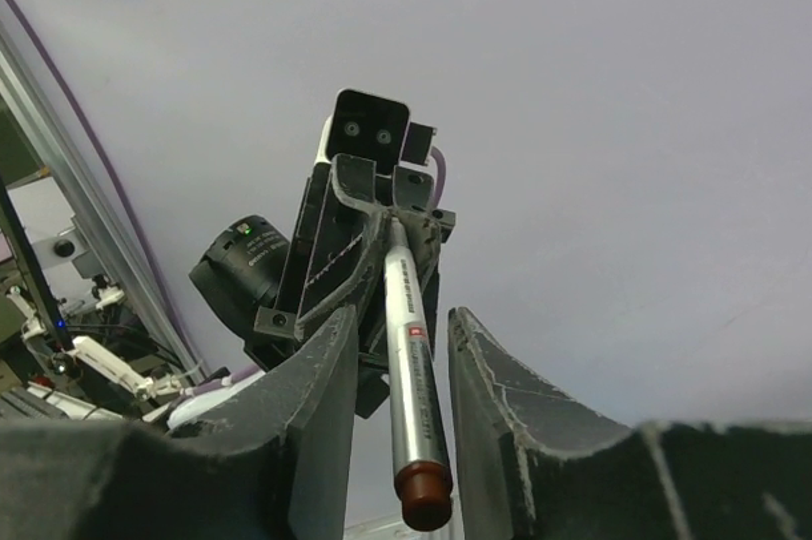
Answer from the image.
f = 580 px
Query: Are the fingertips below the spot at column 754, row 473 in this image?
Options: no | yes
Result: no
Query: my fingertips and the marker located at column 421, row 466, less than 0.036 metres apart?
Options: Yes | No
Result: No
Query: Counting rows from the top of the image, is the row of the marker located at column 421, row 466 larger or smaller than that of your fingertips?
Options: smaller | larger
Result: larger
